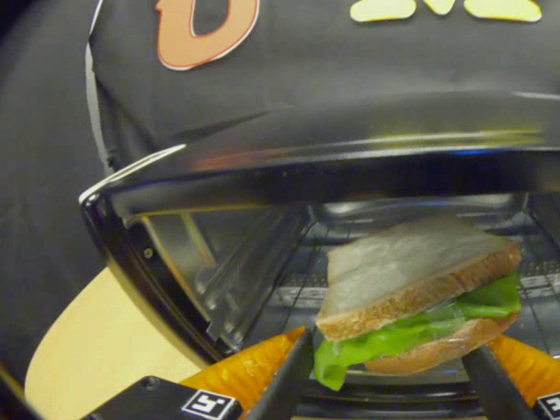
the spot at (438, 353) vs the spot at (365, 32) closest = The spot at (438, 353)
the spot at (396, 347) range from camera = 9.3 cm
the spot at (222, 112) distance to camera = 54.5 cm
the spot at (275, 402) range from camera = 8.4 cm
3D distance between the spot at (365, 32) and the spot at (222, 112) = 30.8 cm
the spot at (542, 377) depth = 5.6 cm
